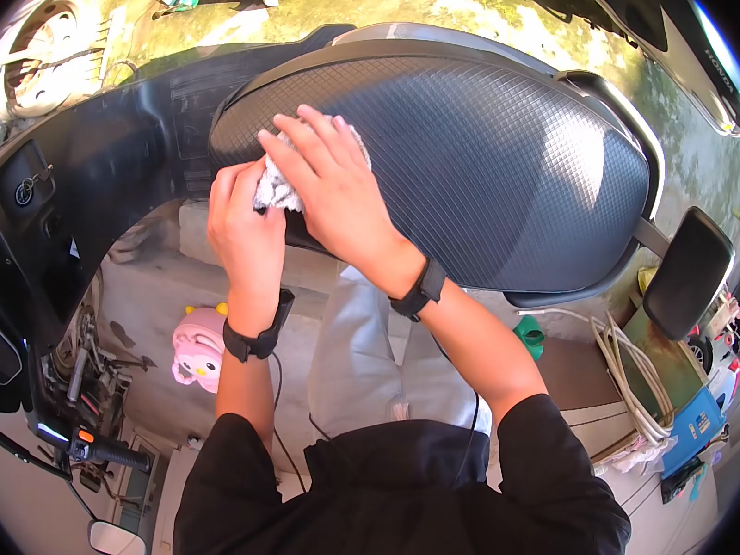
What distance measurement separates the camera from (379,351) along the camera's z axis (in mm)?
582

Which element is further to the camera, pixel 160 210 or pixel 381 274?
pixel 160 210

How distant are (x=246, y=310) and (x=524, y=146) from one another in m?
0.337

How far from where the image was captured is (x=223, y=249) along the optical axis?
22.9cm

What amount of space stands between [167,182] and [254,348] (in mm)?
695

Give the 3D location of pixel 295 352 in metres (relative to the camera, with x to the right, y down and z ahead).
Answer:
(-0.316, 0.317, 1.149)

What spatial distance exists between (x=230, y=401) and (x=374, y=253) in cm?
22.8

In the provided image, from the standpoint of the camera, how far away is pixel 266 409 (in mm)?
289

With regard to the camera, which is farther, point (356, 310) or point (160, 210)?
point (160, 210)

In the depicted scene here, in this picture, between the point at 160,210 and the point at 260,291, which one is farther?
the point at 160,210

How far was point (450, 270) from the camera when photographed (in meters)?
0.371

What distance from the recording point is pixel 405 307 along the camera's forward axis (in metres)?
0.265

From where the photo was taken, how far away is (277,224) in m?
0.250

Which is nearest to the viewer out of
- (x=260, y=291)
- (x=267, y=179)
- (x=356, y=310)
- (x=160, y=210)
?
(x=267, y=179)

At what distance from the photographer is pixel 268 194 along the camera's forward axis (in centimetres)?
22.9

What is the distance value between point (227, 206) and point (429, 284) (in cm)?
18.7

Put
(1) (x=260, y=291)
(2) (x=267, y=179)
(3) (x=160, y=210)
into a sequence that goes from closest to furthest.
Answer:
(2) (x=267, y=179)
(1) (x=260, y=291)
(3) (x=160, y=210)

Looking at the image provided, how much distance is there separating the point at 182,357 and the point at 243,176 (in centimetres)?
100.1

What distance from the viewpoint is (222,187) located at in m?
0.218

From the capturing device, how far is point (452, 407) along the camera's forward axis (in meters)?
0.461

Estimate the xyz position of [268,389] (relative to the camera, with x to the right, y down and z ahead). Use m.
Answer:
(-0.115, 0.129, 0.294)

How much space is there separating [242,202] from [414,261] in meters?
0.161

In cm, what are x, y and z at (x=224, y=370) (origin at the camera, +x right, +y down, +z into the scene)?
(-16.1, 10.4, 27.6)
